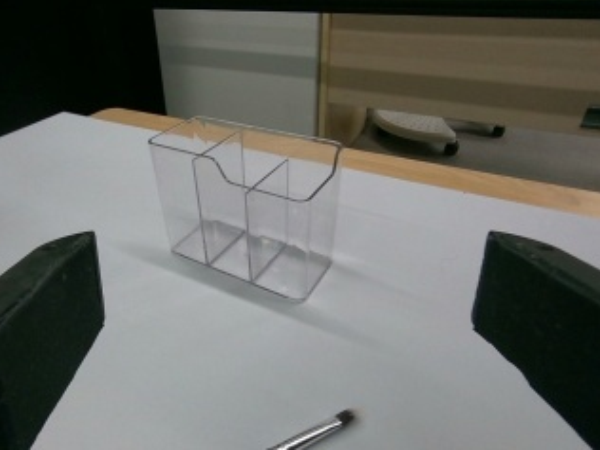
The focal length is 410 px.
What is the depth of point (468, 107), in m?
1.29
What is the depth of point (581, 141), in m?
1.84
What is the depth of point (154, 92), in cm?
156.1
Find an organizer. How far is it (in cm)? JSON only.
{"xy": [276, 232], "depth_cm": 26.8}
